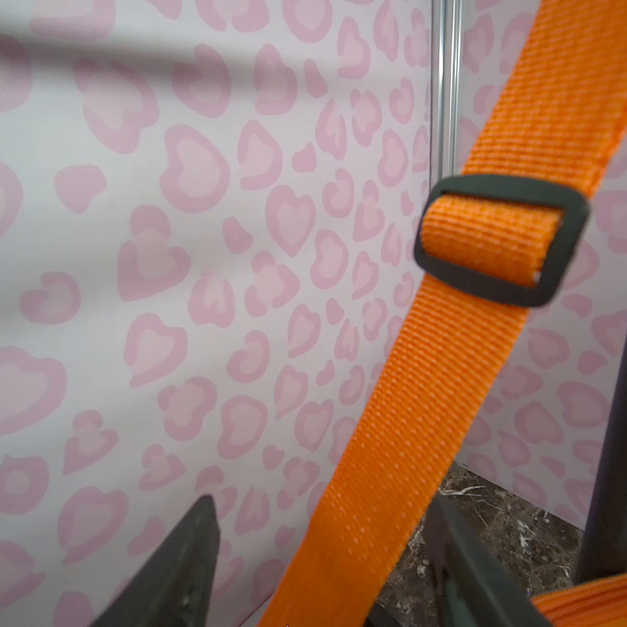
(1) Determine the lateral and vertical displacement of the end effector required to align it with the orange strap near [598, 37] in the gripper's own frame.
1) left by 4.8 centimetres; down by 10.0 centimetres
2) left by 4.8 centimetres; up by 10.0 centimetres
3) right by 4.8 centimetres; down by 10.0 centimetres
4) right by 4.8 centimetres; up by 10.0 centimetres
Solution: 4)
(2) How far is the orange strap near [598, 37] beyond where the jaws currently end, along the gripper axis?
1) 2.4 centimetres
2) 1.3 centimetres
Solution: 2)
